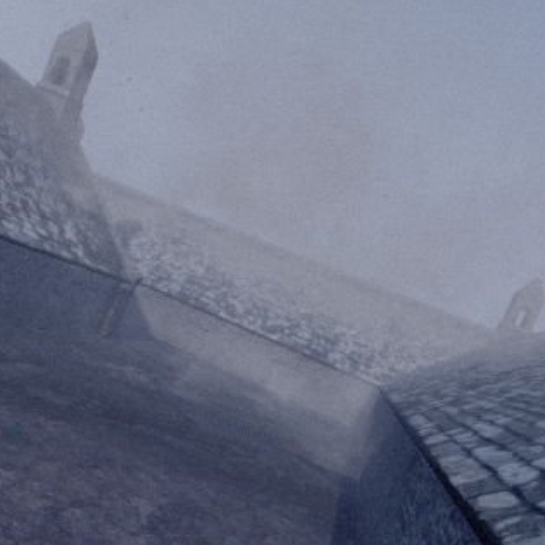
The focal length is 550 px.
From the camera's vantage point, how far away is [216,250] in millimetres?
39530

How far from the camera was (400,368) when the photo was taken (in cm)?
3341

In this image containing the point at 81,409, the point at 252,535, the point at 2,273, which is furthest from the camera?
the point at 2,273

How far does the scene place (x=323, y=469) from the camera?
17.1 meters

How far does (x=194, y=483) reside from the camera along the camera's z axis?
34.7 ft

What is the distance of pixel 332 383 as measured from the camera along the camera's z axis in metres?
32.5

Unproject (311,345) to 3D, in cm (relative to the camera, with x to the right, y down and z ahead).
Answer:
(228, 462, 3354)

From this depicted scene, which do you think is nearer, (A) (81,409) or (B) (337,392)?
(A) (81,409)

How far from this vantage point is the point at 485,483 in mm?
4855

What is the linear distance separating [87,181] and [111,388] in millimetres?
14000

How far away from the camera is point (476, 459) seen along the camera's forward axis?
19.4 ft

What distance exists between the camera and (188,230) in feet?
134

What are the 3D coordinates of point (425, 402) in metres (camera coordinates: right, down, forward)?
(3.74, 3.29, 13.68)

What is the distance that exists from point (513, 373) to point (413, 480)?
22.4 ft

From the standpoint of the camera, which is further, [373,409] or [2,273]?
[373,409]

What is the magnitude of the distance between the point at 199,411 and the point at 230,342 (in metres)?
16.1

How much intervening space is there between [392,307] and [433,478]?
31518 mm

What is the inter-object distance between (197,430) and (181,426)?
0.58 m

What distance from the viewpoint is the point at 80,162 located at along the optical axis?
26.9m

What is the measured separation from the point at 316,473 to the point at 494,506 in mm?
12845

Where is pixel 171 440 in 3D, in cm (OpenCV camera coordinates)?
(-250, 418, 1298)

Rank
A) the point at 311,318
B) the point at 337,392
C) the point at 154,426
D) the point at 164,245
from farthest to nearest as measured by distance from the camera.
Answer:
the point at 164,245 → the point at 311,318 → the point at 337,392 → the point at 154,426

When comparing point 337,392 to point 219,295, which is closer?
point 337,392
